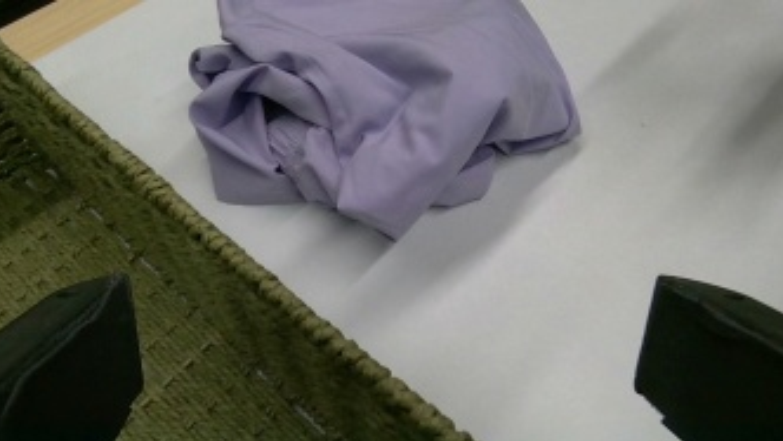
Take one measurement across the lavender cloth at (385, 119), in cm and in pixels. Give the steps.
Physical span ≈ 22.8 cm
Edge pixels: (192, 119), (576, 119)
Apparent span = 576 - 192 = 384 px
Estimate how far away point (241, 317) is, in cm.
19.4
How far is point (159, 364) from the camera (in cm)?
25.5
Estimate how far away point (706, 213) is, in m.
0.30
